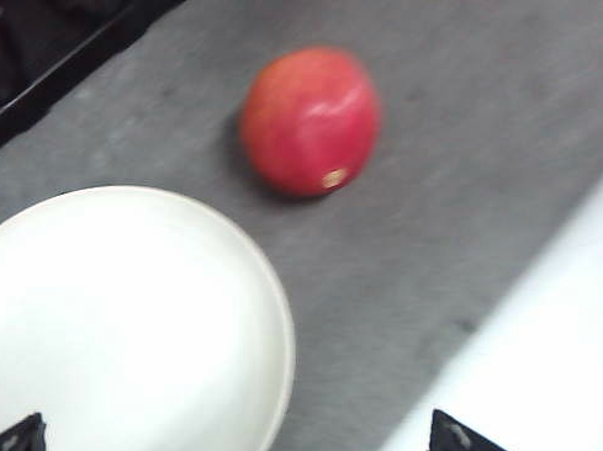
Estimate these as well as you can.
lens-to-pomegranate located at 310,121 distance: 11.9 inches
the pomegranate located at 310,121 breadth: 3.2 inches
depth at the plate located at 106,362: 12.8 inches
